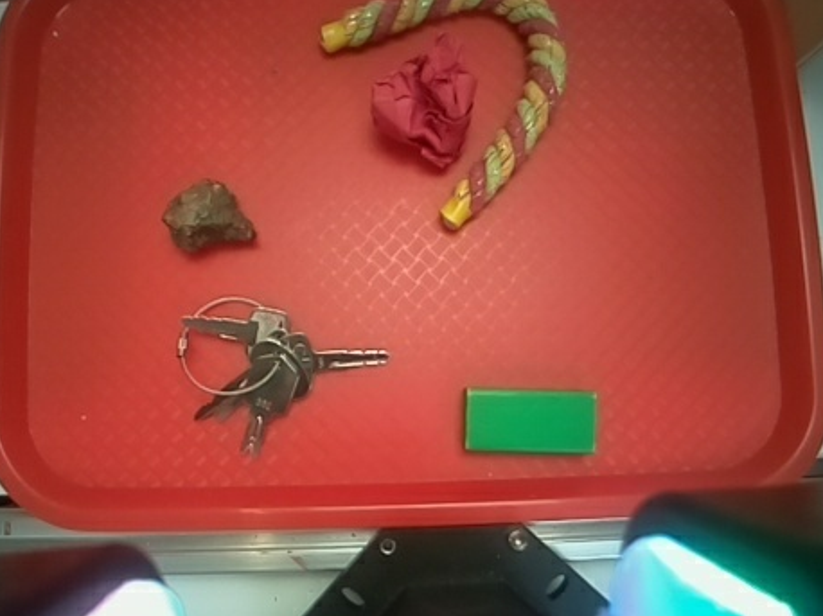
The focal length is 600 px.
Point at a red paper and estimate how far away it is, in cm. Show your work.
Location: (426, 101)
Endpoints: (391, 140), (474, 77)
Apparent size = sqrt((474 - 391)^2 + (140 - 77)^2) = 104 px
Physical size ≈ 4.6 cm
Depth = focal length * physical size / apparent size = 600 * 4.6 / 104 = 26.5 cm
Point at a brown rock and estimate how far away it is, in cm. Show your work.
Location: (207, 216)
Endpoints: (171, 238), (239, 204)
Apparent size = sqrt((239 - 171)^2 + (238 - 204)^2) = 76 px
Physical size ≈ 3.5 cm
Depth = focal length * physical size / apparent size = 600 * 3.5 / 76 = 27.6 cm
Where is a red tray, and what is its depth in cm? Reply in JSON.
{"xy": [707, 290], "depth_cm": 29.0}
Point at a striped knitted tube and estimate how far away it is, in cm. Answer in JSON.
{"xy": [538, 108], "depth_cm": 28.2}
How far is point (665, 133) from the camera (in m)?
0.295
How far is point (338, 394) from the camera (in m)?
0.284
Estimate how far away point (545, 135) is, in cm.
29.4
